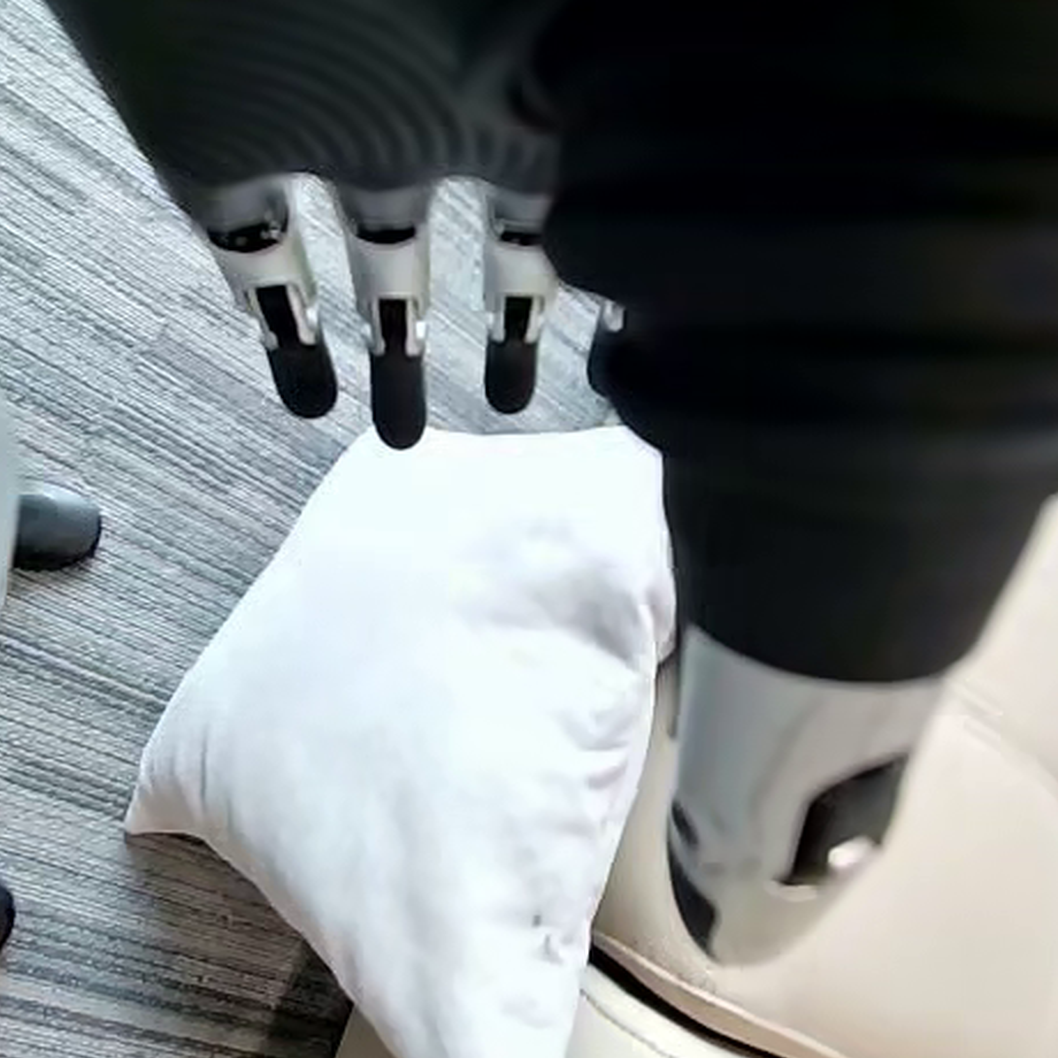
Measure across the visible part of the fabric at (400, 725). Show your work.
Actual span ≈ 32.0 cm
Edge pixels: (338, 973), (473, 438)
Span in pixels = √((473 - 338)² + (973 - 438)²) = 552 px
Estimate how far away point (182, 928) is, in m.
0.56
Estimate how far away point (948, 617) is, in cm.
5.9
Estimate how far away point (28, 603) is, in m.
0.51
